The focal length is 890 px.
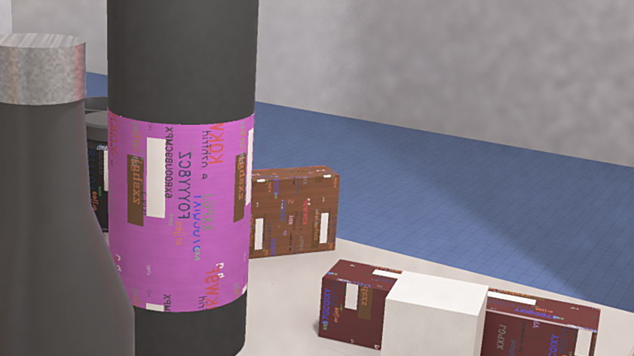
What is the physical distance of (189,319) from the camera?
53.5 cm

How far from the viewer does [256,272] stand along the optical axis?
69.9 cm

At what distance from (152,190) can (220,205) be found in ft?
0.133

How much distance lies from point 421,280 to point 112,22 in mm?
233

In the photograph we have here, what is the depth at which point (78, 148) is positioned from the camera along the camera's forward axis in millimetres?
277

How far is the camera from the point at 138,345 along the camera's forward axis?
542 mm

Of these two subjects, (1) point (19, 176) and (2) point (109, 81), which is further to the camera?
(2) point (109, 81)

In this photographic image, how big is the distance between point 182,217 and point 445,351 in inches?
6.62

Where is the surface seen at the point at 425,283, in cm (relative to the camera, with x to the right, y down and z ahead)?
(6.4, 6.2, 52.7)

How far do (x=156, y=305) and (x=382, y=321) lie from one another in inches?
5.81

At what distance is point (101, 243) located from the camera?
29.1 cm

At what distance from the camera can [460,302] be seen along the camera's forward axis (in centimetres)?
50.3

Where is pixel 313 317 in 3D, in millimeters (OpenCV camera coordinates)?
(-2, 98, 628)

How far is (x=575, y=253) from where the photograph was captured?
255.1 centimetres

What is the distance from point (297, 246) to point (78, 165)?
18.40 inches

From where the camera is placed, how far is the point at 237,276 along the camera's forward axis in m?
0.550

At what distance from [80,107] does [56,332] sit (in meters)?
0.070

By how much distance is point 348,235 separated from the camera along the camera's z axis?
8.470ft

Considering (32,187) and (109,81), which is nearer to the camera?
(32,187)

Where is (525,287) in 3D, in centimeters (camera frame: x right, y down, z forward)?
(16.4, 8.7, 70.1)
